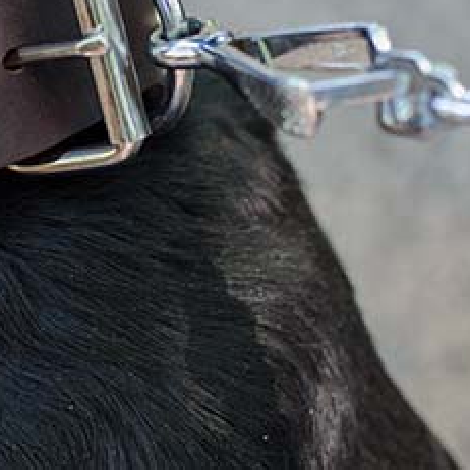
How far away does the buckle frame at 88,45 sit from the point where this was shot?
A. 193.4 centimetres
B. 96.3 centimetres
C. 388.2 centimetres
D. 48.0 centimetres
D
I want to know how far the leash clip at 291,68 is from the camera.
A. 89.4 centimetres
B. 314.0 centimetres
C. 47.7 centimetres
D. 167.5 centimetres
C
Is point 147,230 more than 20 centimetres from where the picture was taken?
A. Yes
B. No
A
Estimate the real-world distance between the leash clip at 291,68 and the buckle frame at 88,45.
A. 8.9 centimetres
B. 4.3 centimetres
B
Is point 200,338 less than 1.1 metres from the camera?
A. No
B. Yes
B
